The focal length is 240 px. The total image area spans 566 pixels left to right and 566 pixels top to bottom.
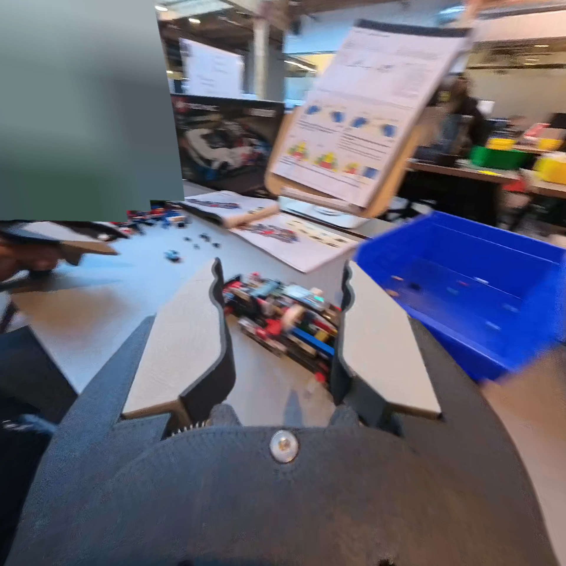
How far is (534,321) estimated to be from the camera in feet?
0.943

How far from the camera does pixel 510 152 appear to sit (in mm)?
1480

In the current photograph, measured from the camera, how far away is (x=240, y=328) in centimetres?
32.1

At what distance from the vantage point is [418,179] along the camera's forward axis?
166.7 cm

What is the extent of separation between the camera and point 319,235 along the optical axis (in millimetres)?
587

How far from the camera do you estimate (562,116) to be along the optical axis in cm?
332.2

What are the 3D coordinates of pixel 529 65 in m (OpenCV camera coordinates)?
(4.387, -3.858, 4.220)

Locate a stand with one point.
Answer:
(361, 122)

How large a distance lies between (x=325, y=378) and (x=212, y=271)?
0.192 m

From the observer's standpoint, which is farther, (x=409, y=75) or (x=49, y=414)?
(x=409, y=75)

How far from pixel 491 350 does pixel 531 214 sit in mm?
1960

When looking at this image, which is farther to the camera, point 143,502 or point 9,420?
point 9,420

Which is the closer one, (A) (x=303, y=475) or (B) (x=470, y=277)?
(A) (x=303, y=475)

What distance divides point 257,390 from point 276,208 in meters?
0.531

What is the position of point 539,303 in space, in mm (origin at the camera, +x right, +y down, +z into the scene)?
(347, 28, 321)

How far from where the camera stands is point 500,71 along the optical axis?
4.359 meters

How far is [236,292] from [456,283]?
415mm

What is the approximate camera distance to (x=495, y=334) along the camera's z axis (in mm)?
350
